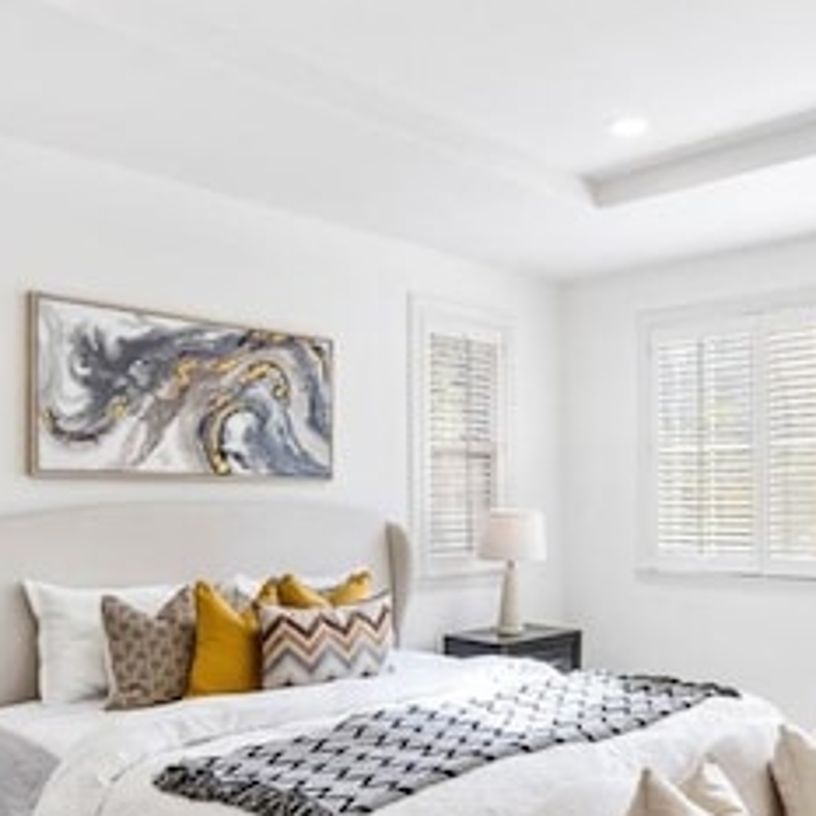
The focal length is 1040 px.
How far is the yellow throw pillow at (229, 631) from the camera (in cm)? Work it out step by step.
Endpoints: (208, 581), (202, 697)
Real size ≈ 39.0 cm
Size in pixels = √((208 - 202)² + (697 - 581)²) = 116 px
Distance = focal length × real size / size in pixels = 1040 × 39.0 / 116 = 349.7 cm
